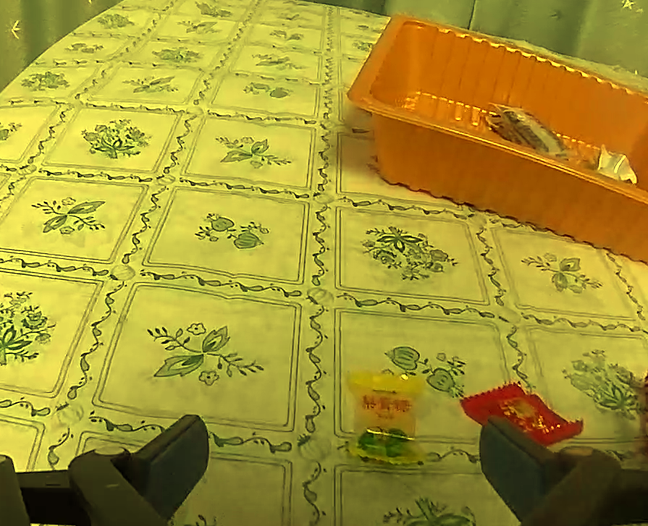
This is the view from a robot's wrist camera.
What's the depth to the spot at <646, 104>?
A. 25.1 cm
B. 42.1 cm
B

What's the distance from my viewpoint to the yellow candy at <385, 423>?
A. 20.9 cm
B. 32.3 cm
A

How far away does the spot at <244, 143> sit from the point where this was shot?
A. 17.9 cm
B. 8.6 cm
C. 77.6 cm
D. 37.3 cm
D

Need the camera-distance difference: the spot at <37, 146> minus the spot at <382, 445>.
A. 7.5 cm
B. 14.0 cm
B

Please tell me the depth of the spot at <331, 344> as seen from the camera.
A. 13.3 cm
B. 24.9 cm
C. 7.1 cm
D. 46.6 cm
B

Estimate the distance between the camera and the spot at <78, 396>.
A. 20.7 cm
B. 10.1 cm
A

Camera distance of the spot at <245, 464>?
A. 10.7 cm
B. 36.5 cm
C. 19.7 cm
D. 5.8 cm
C

